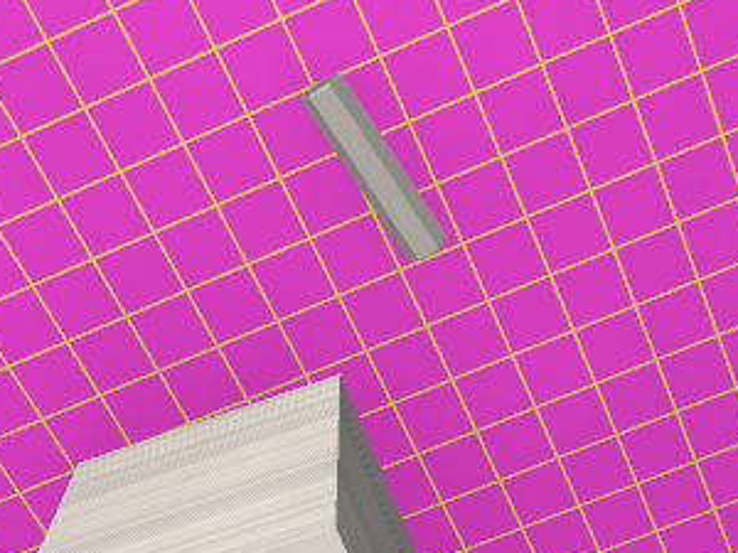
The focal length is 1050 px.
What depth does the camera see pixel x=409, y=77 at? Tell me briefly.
It's 17.6 centimetres away.
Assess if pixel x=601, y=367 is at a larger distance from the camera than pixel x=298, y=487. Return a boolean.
True
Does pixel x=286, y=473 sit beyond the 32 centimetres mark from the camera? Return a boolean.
False
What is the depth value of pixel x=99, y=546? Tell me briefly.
It's roughly 17.2 centimetres from the lens.
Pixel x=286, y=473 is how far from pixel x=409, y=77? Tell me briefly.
I'd say 6.8 centimetres.
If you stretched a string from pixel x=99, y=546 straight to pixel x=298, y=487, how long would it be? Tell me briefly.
Approximately 3.5 centimetres.
